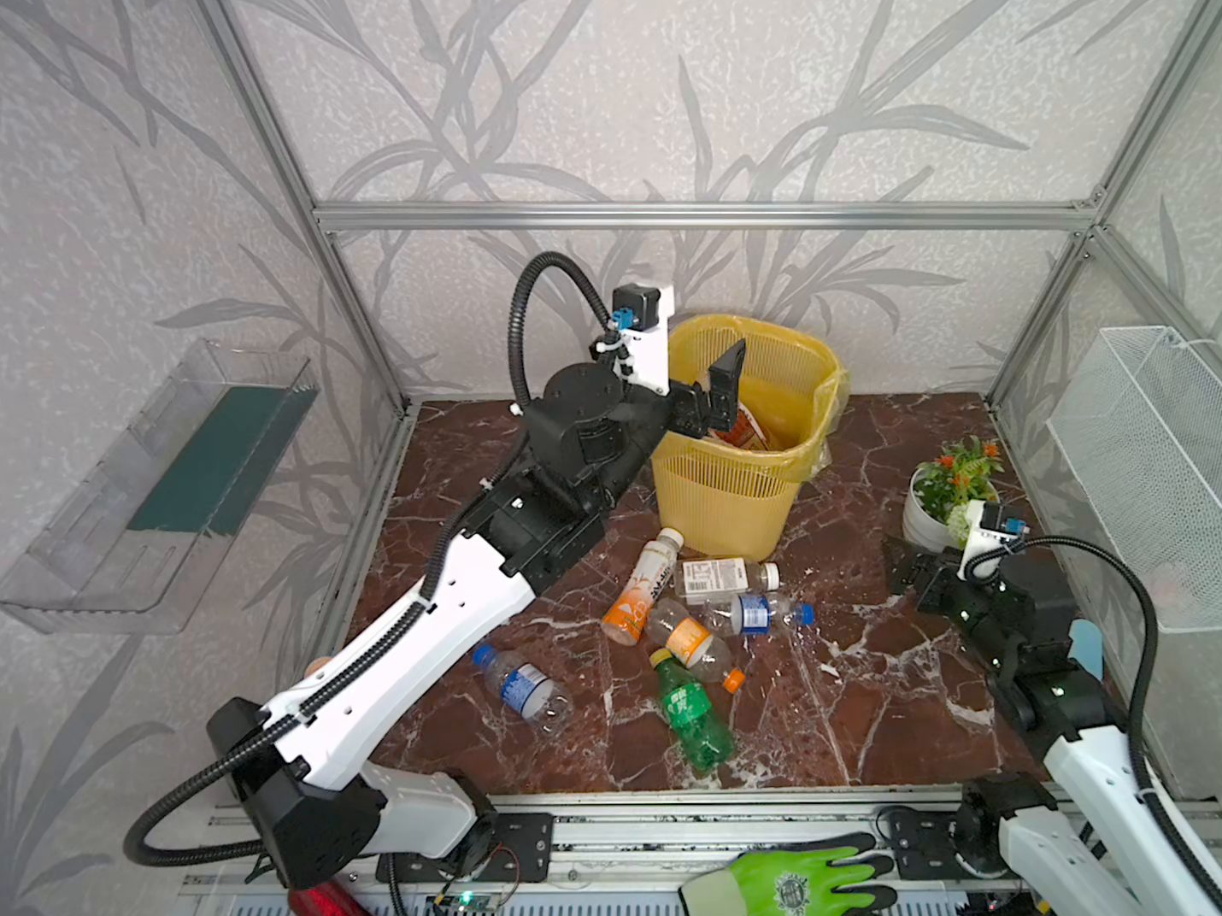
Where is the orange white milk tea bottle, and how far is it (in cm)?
(623, 622), 87.7 cm
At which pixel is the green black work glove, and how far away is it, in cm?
(796, 901), 70.4 cm
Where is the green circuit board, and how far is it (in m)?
(477, 906), 0.710 m
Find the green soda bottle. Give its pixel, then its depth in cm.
(709, 748), 77.3 cm
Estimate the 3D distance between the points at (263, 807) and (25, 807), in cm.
38.8
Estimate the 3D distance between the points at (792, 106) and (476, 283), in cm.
57.2
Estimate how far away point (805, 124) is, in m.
0.886
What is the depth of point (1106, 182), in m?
0.926
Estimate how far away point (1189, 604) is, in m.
0.724
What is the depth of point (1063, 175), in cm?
93.5
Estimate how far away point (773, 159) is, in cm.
91.8
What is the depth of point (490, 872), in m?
0.729
